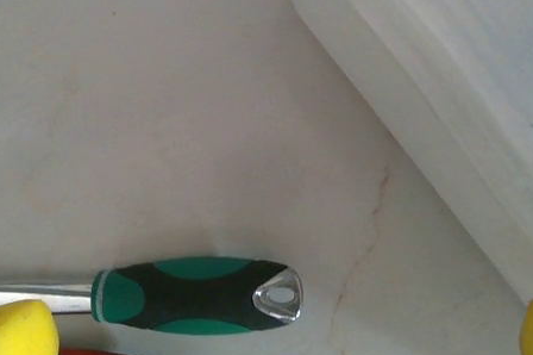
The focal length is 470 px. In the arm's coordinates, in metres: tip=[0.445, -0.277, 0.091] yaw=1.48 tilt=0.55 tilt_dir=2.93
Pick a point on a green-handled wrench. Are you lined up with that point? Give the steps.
Green-handled wrench: pixel (196, 294)
Spot straight below the gripper: (275, 277)
Offset right in the picture ~ -0.025 m
Offset up in the picture ~ -0.004 m
Picture right, in the arm's axes = (cos(yaw), sin(yaw)) = (cos(1.48), sin(1.48)) = (0.091, 0.996)
Picture up, in the arm's axes = (-sin(yaw), cos(yaw)) = (-0.996, 0.091)
Move = offset right * picture right + offset up * picture up = -0.025 * (0.091, 0.996) + (-0.004) * (-0.996, 0.091) = (0.002, -0.025) m
New position = tip + move = (0.445, -0.277) + (0.002, -0.025) = (0.447, -0.302) m
Distance to move = sqrt(0.002**2 + (-0.025)**2) = 0.025 m
Lined up (within 0.02 m)? 0.025 >= 0.02, so no
